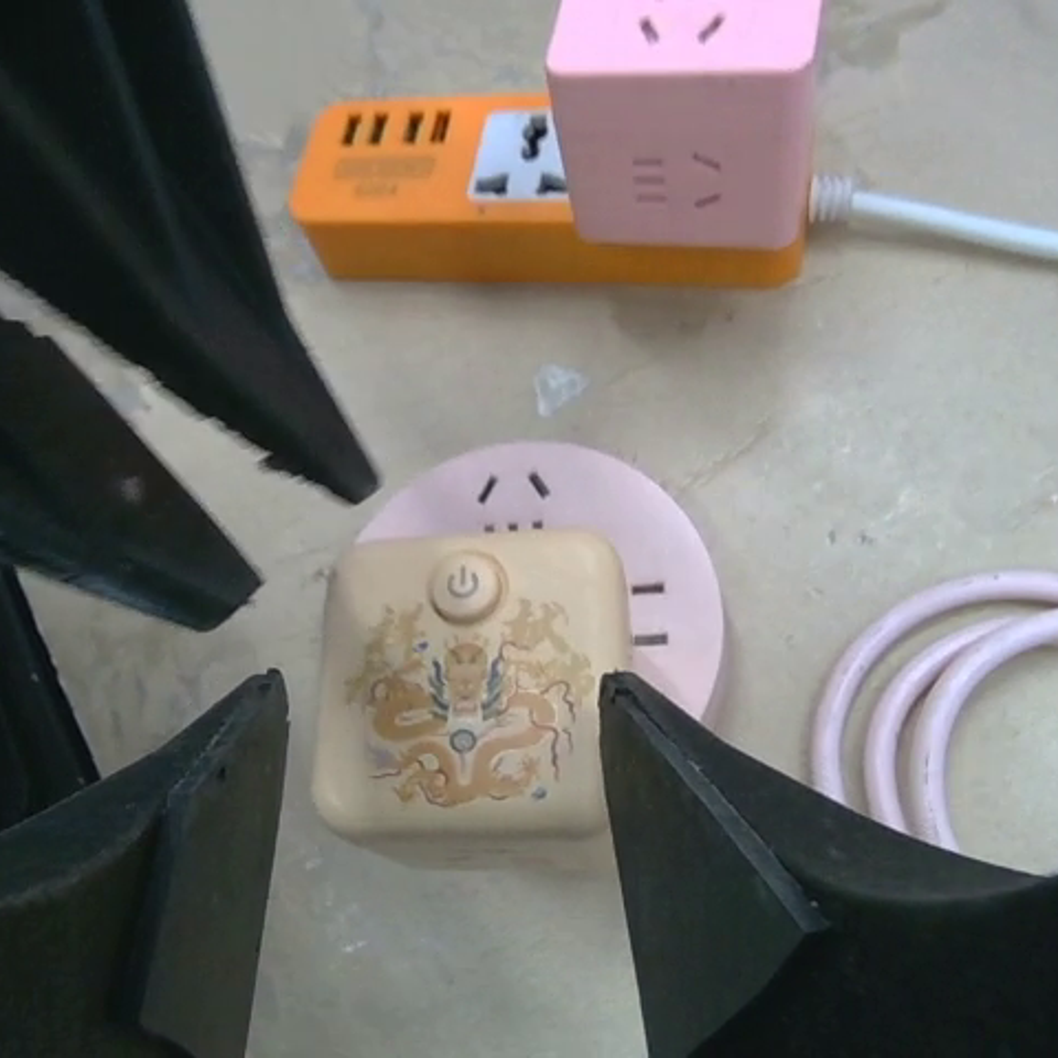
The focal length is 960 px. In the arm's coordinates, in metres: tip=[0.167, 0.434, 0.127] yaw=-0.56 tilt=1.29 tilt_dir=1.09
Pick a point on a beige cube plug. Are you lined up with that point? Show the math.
Beige cube plug: at (474, 622)
Going straight down, the gripper lands at: (475, 743)
Gap right in the picture ≈ 0.001 m
Gap up in the picture ≈ 0.022 m
Picture right, in the arm's axes = (cos(yaw), sin(yaw)) = (cos(-0.56), sin(-0.56)) = (0.847, -0.531)
Picture up, in the arm's axes = (-sin(yaw), cos(yaw)) = (0.531, 0.847)
Move = gap right · picture right + gap up · picture up = 0.001 · (0.847, -0.531) + 0.022 · (0.531, 0.847) = (0.013, 0.018) m
Target = tip + move = (0.167, 0.434) + (0.013, 0.018) = (0.180, 0.452) m
Distance to move = √(0.013² + 0.018²) = 0.022 m
Lined up (within 0.02 m)? 0.022 ≥ 0.02, so no
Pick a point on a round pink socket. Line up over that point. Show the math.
Round pink socket: at (519, 486)
Going straight down, the gripper lands at: (475, 743)
Gap right in the picture ≈ -0.002 m
Gap up in the picture ≈ 0.082 m
Picture right, in the arm's axes = (cos(yaw), sin(yaw)) = (cos(-0.56), sin(-0.56)) = (0.847, -0.531)
Picture up, in the arm's axes = (-sin(yaw), cos(yaw)) = (0.531, 0.847)
Move = gap right · picture right + gap up · picture up = -0.002 · (0.847, -0.531) + 0.082 · (0.531, 0.847) = (0.042, 0.071) m
Target = tip + move = (0.167, 0.434) + (0.042, 0.071) = (0.209, 0.505) m
Distance to move = √(0.042² + 0.071²) = 0.082 m
Lined up already (within 0.02 m)? 0.082 ≥ 0.02, so no
